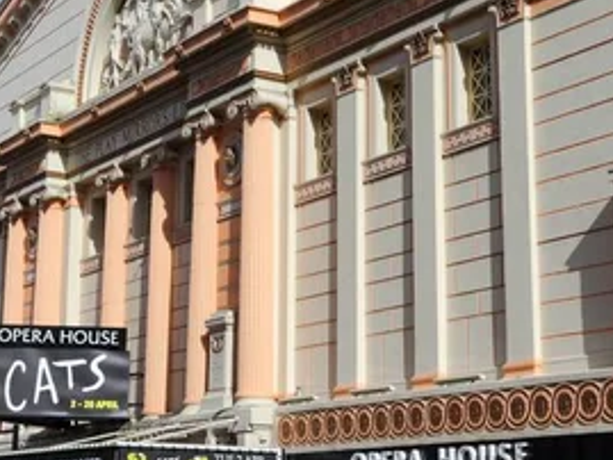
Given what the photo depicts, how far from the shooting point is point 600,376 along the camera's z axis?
1960cm

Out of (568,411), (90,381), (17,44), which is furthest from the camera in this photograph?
(17,44)

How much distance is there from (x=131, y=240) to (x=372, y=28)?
9700mm

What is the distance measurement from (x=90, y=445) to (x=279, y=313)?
416 centimetres

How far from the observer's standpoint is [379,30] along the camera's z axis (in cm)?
2515

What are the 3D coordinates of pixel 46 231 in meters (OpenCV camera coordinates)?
(-6.26, 0.03, 35.25)

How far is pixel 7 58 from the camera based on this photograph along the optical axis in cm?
4094

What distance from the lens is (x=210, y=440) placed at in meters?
26.6

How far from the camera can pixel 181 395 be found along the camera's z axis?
29.5 m

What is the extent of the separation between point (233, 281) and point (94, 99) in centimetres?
810

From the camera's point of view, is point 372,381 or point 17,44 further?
point 17,44

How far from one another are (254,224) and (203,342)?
109 inches

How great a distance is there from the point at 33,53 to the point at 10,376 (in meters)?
12.7

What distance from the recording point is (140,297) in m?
32.0

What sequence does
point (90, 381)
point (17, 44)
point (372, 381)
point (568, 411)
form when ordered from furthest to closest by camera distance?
1. point (17, 44)
2. point (90, 381)
3. point (372, 381)
4. point (568, 411)

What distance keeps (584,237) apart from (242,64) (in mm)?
9350

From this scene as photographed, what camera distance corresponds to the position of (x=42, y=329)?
1163 inches

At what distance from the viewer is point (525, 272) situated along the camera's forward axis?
70.0 feet

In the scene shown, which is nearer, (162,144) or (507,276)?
(507,276)

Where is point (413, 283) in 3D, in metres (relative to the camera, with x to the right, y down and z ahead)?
(1.71, 0.85, 23.75)

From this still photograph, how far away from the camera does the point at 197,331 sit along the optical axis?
28490mm

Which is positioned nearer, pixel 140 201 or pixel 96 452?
pixel 96 452

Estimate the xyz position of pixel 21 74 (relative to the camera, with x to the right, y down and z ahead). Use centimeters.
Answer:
(-779, -426, 3980)
